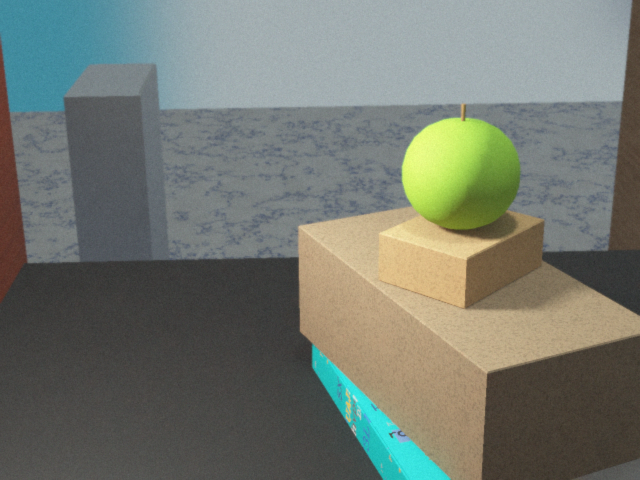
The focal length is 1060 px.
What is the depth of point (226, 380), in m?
0.75
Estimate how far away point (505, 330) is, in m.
0.58
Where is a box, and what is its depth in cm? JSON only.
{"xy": [460, 257], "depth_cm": 59.7}
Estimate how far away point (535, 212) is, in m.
3.38
